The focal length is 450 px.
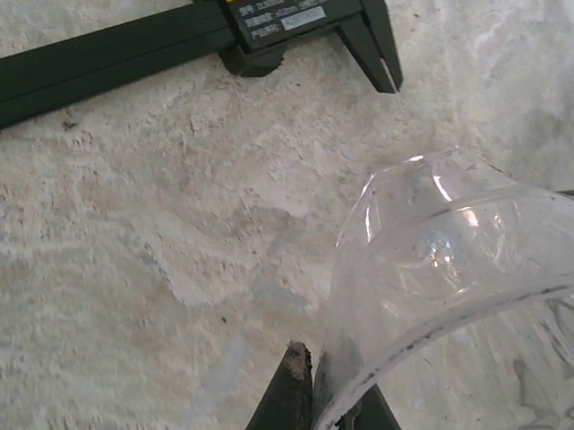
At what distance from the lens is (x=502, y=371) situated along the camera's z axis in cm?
13.8

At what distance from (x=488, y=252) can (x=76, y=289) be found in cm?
10.7

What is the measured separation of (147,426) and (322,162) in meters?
0.109

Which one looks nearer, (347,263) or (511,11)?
(347,263)

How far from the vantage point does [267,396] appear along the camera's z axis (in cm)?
7.0

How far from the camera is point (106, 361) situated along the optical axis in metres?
0.128

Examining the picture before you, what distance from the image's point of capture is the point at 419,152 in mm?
209

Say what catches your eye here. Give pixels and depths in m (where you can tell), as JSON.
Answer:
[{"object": "marble counter", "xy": [92, 234], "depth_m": 0.130}, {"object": "black calliper", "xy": [181, 31], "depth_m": 0.138}, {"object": "clear glass", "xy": [487, 314]}]

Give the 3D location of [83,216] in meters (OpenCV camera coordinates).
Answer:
(-0.058, 0.000, 0.129)

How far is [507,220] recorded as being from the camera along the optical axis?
9.2 centimetres

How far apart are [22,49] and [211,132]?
2.25 inches

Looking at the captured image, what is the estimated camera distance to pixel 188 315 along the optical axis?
142mm

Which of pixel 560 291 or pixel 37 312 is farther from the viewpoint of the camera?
pixel 37 312

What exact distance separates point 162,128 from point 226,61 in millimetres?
34

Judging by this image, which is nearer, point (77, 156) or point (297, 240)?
point (77, 156)

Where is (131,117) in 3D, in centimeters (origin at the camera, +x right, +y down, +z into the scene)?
(-4.7, -3.0, 13.9)

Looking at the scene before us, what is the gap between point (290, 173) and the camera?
16.8 centimetres

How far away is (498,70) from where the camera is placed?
0.255 metres
